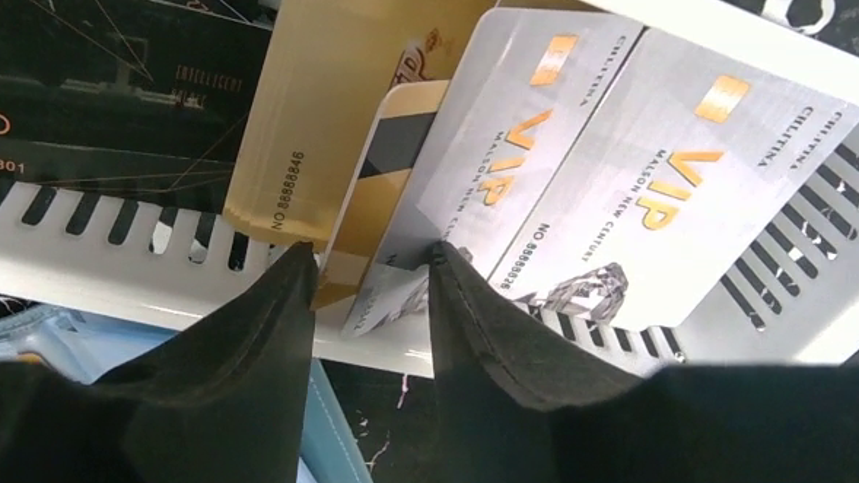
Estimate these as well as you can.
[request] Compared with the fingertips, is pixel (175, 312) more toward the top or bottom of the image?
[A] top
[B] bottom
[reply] B
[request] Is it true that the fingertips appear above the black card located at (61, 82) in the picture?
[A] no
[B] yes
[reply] A
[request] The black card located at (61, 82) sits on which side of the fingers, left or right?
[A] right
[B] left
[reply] B
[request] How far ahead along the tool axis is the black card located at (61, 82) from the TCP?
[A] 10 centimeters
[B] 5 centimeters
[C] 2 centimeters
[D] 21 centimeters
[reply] C
